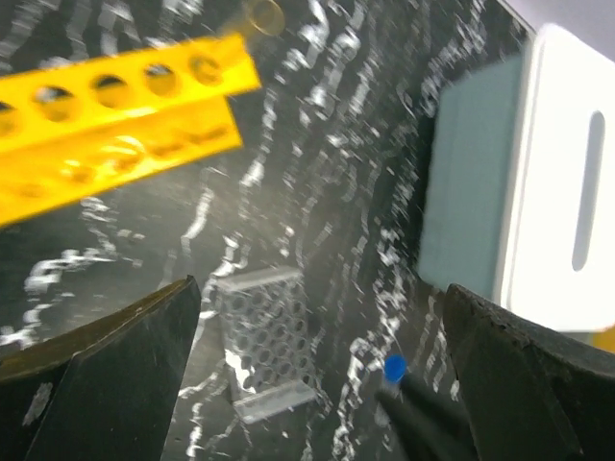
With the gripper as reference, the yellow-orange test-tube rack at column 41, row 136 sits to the left.
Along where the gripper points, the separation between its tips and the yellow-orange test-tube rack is 11.8 cm.
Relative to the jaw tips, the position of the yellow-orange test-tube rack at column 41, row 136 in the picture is higher.
